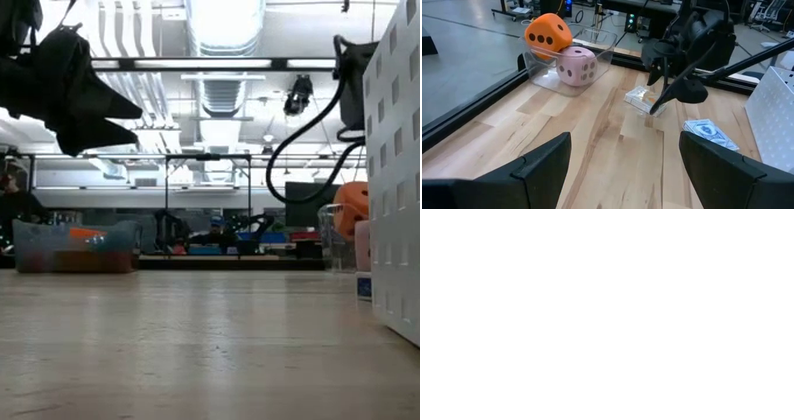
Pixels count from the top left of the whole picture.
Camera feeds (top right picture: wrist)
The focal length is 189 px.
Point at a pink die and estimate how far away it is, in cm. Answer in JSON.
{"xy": [577, 65], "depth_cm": 43.4}
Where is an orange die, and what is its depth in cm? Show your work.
Pixel: (547, 36)
Edge pixels: (528, 45), (566, 24)
Size in pixels = sqrt((566 - 528)**2 + (45 - 24)**2) = 43 px
Real size ~ 10.5 cm
Depth = focal length * real size / size in pixels = 189 * 10.5 / 43 = 46.2 cm
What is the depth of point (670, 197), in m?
0.277
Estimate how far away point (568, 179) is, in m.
0.279
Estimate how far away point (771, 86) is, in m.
0.422
